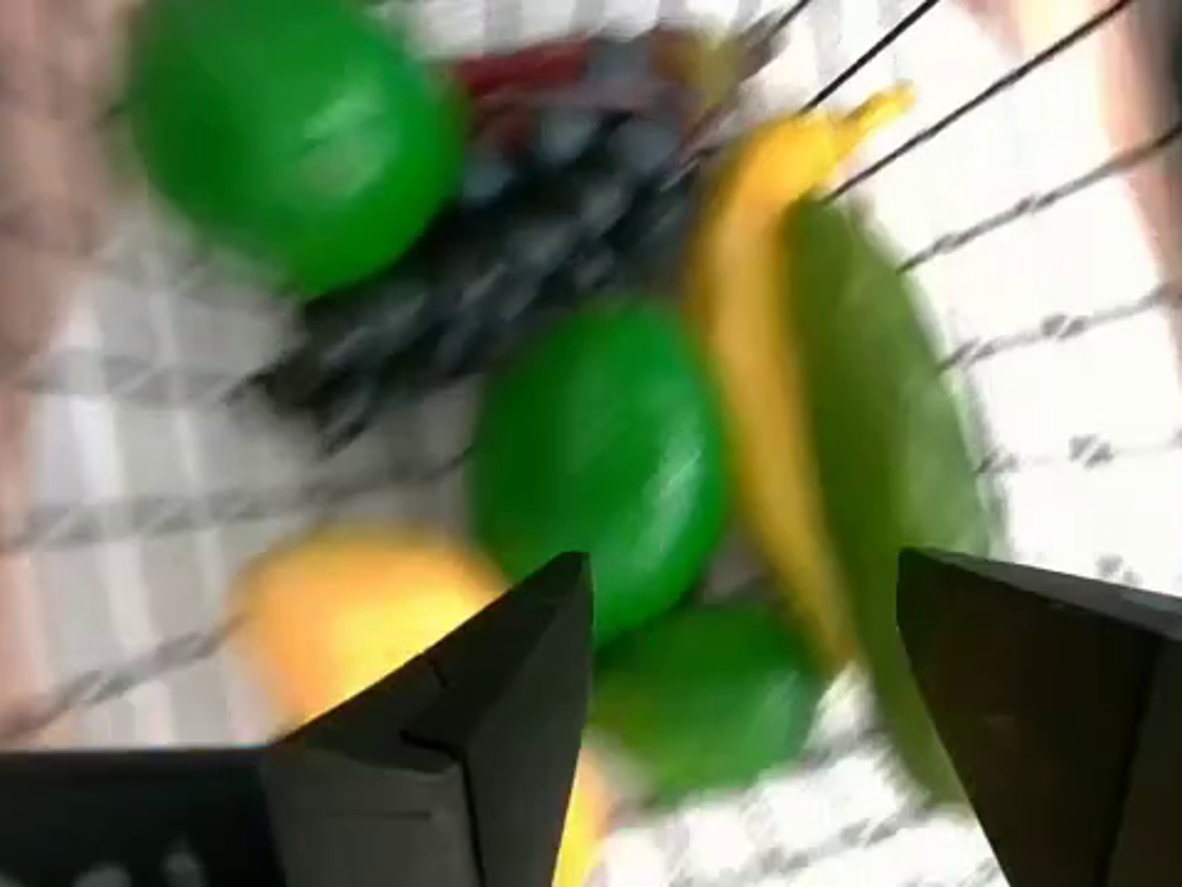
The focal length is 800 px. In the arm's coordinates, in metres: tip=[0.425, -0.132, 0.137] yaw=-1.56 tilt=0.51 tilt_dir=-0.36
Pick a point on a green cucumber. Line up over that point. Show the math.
Green cucumber: at (882, 444)
Going straight down, the gripper lands at: (661, 564)
Error right in the image ≈ 0.047 m
Error up in the image ≈ 0.026 m
Image right, in the arm's axes = (cos(yaw), sin(yaw)) = (cos(-1.56), sin(-1.56)) = (0.011, -1.000)
Image up, in the arm's axes = (-sin(yaw), cos(yaw)) = (1.000, 0.011)
Move = error right × image right + error up × image up = 0.047 × (0.011, -1.000) + 0.026 × (1.000, 0.011) = (0.027, -0.047) m
Goal = tip + move = (0.425, -0.132) + (0.027, -0.047) = (0.452, -0.179) m
Distance to move = √(0.027² + (-0.047)²) = 0.054 m
Already lined up (within 0.02 m)? 0.054 ≥ 0.02, so no
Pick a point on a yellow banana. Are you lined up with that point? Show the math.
Yellow banana: at (749, 370)
Going straight down, the gripper lands at: (661, 564)
Error right in the image ≈ 0.020 m
Error up in the image ≈ 0.045 m
Image right, in the arm's axes = (cos(yaw), sin(yaw)) = (cos(-1.56), sin(-1.56)) = (0.011, -1.000)
Image up, in the arm's axes = (-sin(yaw), cos(yaw)) = (1.000, 0.011)
Move = error right × image right + error up × image up = 0.020 × (0.011, -1.000) + 0.045 × (1.000, 0.011) = (0.045, -0.020) m
Goal = tip + move = (0.425, -0.132) + (0.045, -0.020) = (0.470, -0.152) m
Distance to move = √(0.045² + (-0.020)²) = 0.049 m
Lined up (within 0.02 m)? 0.049 ≥ 0.02, so no
